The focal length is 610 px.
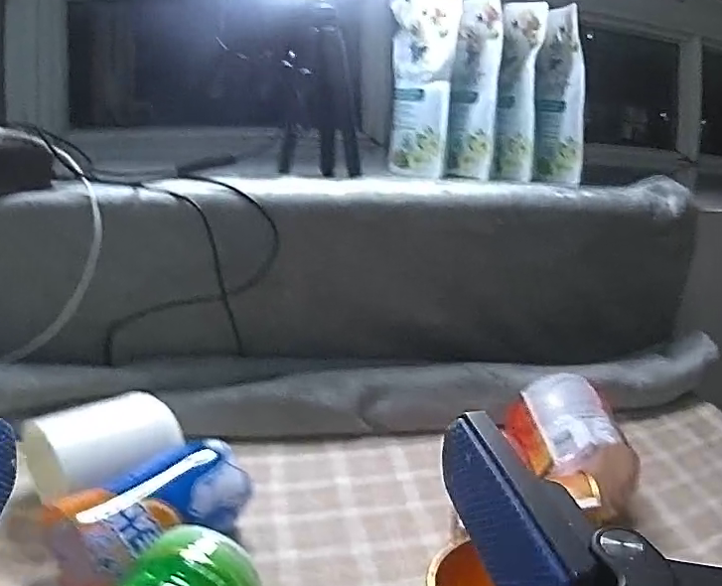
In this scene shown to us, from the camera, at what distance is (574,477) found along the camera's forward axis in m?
0.350

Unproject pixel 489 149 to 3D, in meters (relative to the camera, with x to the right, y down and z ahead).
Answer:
(0.156, -0.166, 0.706)

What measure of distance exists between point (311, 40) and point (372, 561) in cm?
46.3

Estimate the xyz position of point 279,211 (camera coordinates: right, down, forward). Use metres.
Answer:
(-0.067, -0.067, 0.499)

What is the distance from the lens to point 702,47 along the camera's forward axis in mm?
1387

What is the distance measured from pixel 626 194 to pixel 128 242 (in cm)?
48.7

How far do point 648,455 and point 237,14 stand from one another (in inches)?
43.85

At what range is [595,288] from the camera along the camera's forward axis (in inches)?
23.23

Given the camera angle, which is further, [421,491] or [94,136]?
[94,136]

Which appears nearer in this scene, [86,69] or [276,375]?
[276,375]

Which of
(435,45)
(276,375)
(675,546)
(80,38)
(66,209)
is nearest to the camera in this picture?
(675,546)

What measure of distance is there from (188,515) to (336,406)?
0.194 metres

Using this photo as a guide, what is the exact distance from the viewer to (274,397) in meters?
0.492

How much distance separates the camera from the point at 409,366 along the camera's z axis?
0.548 meters

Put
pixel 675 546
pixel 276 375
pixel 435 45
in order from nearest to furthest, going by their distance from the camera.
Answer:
pixel 675 546 < pixel 276 375 < pixel 435 45

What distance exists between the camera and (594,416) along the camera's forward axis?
15.79 inches

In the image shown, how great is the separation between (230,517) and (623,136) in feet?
4.724

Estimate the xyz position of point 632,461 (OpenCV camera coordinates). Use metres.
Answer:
(0.187, 0.112, 0.374)

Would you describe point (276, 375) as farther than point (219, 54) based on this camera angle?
No

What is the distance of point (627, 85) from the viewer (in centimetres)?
141.4

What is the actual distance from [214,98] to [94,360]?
86.9cm

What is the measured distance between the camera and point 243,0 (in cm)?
116.0

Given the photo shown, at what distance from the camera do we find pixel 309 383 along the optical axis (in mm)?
506
